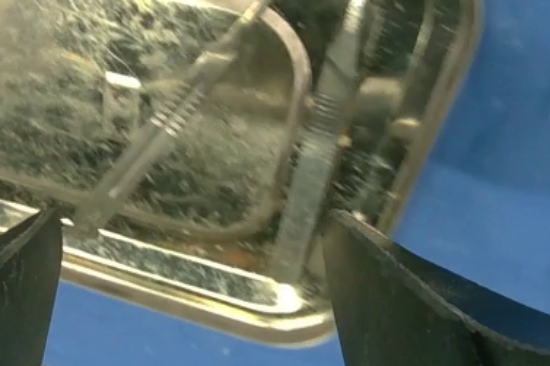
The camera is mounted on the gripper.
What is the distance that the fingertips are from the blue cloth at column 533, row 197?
9.9 cm.
